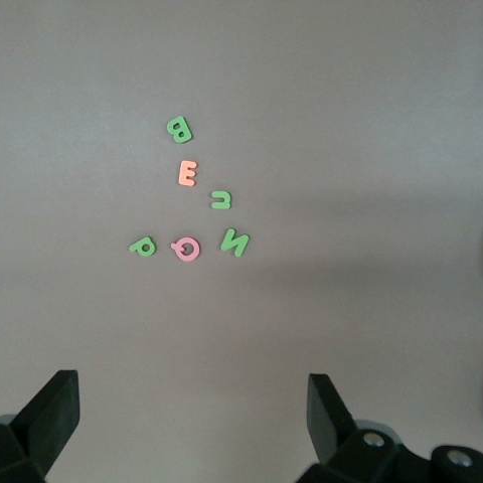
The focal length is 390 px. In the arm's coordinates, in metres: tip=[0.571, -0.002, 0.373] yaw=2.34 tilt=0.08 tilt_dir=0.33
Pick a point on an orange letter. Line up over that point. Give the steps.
Orange letter: pixel (187, 168)
Where the gripper would land: (220, 247)
Offset right in the image: about -0.041 m
Offset up in the image: about 0.106 m
Image right, in the arm's axes = (cos(yaw), sin(yaw)) = (cos(2.34), sin(2.34)) = (-0.696, 0.718)
Image up, in the arm's axes = (-sin(yaw), cos(yaw)) = (-0.718, -0.696)
Move = offset right * image right + offset up * image up = -0.041 * (-0.696, 0.718) + 0.106 * (-0.718, -0.696) = (-0.048, -0.103) m
New position = tip + move = (0.571, -0.002) + (-0.048, -0.103) = (0.523, -0.105) m
Length of the move = sqrt((-0.048)^2 + (-0.103)^2) = 0.114 m
Lined up already (within 0.02 m)? 0.114 >= 0.02, so no
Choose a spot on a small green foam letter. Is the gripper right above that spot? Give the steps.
Small green foam letter: pixel (145, 247)
Where the gripper would land: (220, 247)
Offset right in the image: about -0.103 m
Offset up in the image: about 0.002 m
Image right, in the arm's axes = (cos(yaw), sin(yaw)) = (cos(2.34), sin(2.34)) = (-0.696, 0.718)
Image up, in the arm's axes = (-sin(yaw), cos(yaw)) = (-0.718, -0.696)
Move = offset right * image right + offset up * image up = -0.103 * (-0.696, 0.718) + 0.002 * (-0.718, -0.696) = (0.070, -0.075) m
New position = tip + move = (0.571, -0.002) + (0.070, -0.075) = (0.641, -0.077) m
Length of the move = sqrt(0.070^2 + (-0.075)^2) = 0.103 m
Lined up (within 0.02 m)? 0.103 >= 0.02, so no
